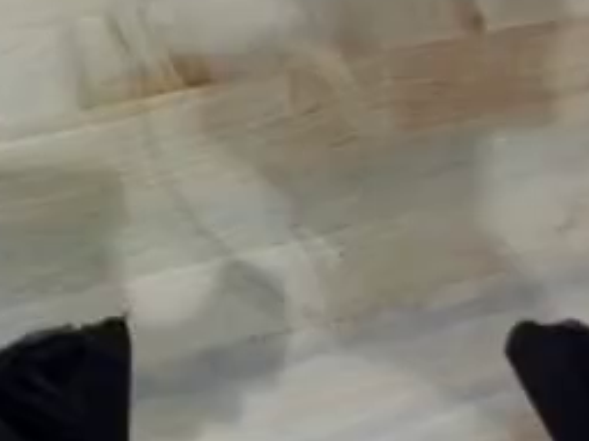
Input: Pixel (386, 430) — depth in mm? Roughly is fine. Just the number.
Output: 491
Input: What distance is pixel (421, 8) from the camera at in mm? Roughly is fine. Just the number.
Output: 504
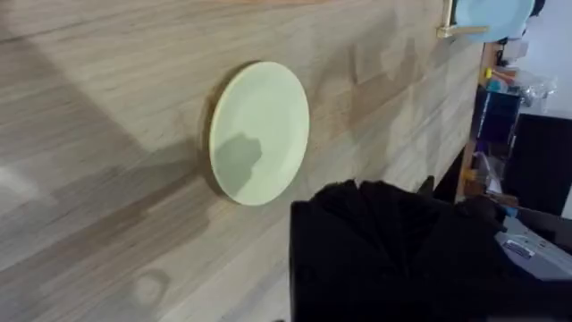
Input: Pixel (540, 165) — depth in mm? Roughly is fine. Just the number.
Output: 2069
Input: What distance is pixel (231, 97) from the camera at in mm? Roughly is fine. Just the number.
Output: 229
